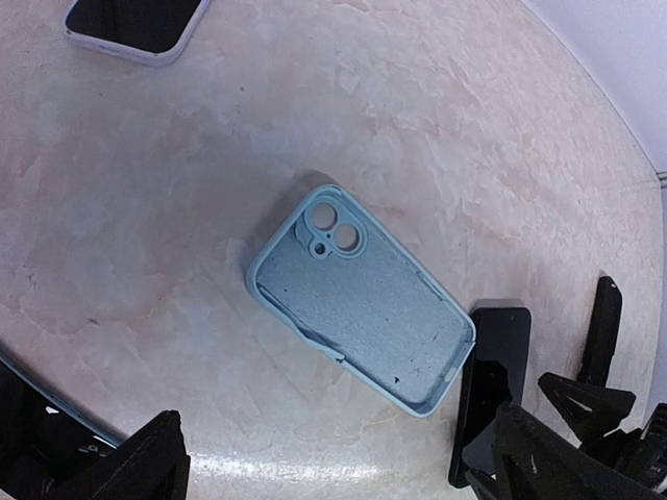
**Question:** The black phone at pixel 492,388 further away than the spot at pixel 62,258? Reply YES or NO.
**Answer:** YES

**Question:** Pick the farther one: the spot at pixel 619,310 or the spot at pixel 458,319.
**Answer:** The spot at pixel 619,310

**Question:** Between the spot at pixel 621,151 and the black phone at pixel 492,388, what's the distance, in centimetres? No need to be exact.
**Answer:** 47 cm

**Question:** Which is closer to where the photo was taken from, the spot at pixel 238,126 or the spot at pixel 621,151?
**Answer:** The spot at pixel 238,126

